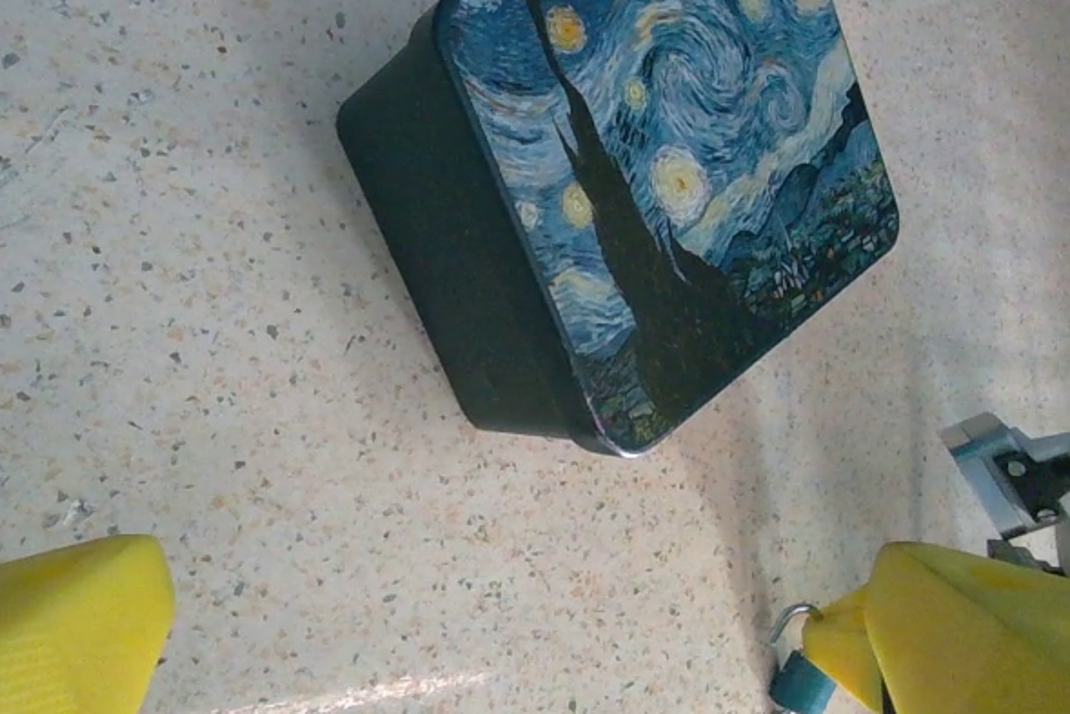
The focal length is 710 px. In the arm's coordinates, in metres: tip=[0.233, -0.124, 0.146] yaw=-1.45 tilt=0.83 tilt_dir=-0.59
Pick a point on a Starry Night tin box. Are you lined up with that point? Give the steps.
Starry Night tin box: pixel (613, 153)
Where the gripper would land if lowered vertically: (248, 479)
Error right in the picture ≈ 0.072 m
Error up in the picture ≈ 0.090 m
Picture right, in the arm's axes = (cos(yaw), sin(yaw)) = (cos(-1.45), sin(-1.45)) = (0.121, -0.993)
Picture up, in the arm's axes = (-sin(yaw), cos(yaw)) = (0.993, 0.121)
Move = error right · picture right + error up · picture up = 0.072 · (0.121, -0.993) + 0.090 · (0.993, 0.121) = (0.098, -0.061) m
New position = tip + move = (0.233, -0.124) + (0.098, -0.061) = (0.331, -0.185) m
Length of the move = √(0.098² + (-0.061)²) = 0.115 m
Lined up (within 0.02 m)? 0.115 ≥ 0.02, so no
